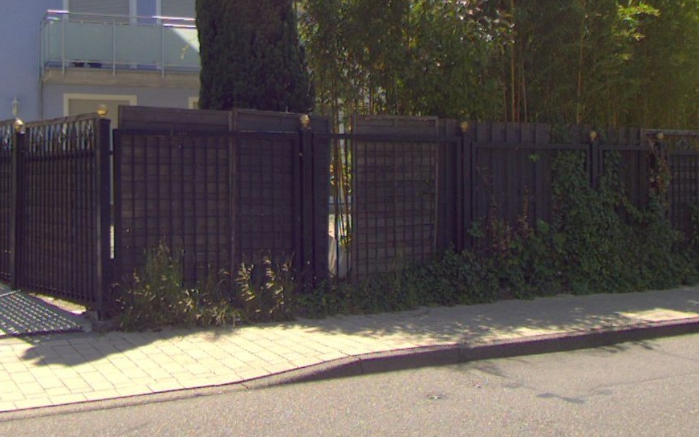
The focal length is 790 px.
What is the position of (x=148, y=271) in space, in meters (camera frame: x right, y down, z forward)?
(-1.85, 0.47, 7.11)

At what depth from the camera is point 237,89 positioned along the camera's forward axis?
27.8 ft

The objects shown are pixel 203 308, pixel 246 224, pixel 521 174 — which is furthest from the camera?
pixel 521 174

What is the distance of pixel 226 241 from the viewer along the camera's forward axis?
7.73 meters

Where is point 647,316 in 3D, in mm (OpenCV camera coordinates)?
(2848, 905, 8493)

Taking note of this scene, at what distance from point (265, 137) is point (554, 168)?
13.6 ft

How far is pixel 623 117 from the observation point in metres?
11.3

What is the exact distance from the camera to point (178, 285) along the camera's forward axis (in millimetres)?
7295

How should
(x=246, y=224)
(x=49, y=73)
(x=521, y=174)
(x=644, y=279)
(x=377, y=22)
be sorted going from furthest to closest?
(x=49, y=73) → (x=644, y=279) → (x=521, y=174) → (x=377, y=22) → (x=246, y=224)

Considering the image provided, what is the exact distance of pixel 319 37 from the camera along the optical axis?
9452mm

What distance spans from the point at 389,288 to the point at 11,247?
4.12 meters

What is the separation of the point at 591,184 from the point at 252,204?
4868 mm

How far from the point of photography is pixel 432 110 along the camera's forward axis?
9883 mm

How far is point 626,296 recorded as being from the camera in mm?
9585

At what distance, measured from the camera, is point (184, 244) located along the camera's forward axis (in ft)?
24.5

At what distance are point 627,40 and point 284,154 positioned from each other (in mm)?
5852

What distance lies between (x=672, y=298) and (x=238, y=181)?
5072mm

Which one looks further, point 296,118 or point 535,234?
point 535,234

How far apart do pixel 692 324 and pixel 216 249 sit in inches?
189

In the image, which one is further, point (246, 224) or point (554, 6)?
point (554, 6)

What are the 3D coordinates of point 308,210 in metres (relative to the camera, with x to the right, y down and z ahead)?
(-0.43, -0.09, 8.13)

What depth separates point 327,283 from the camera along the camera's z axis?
27.6 feet

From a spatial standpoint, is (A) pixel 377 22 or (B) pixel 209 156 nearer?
(B) pixel 209 156
